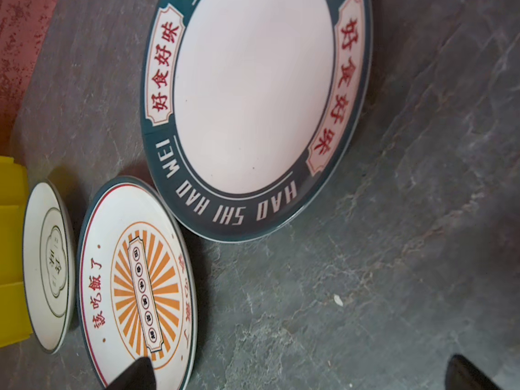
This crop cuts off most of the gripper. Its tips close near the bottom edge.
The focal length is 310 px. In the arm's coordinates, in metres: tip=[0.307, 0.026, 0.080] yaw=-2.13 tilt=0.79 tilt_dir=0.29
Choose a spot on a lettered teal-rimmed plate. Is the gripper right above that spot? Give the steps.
Lettered teal-rimmed plate: at (259, 57)
Where the gripper would land: (377, 315)
Offset right in the picture: about -0.067 m
Offset up in the picture: about 0.133 m
Picture right, in the arm's axes = (cos(yaw), sin(yaw)) = (cos(-2.13), sin(-2.13)) = (-0.531, -0.848)
Picture up, in the arm's axes = (-sin(yaw), cos(yaw)) = (0.848, -0.531)
Move = offset right * picture right + offset up * picture up = -0.067 * (-0.531, -0.848) + 0.133 * (0.848, -0.531) = (0.148, -0.014) m
Target = tip + move = (0.307, 0.026) + (0.148, -0.014) = (0.455, 0.012) m
Length of the move = sqrt(0.148^2 + (-0.014)^2) = 0.149 m
Lined up (within 0.02 m)? 0.149 >= 0.02, so no
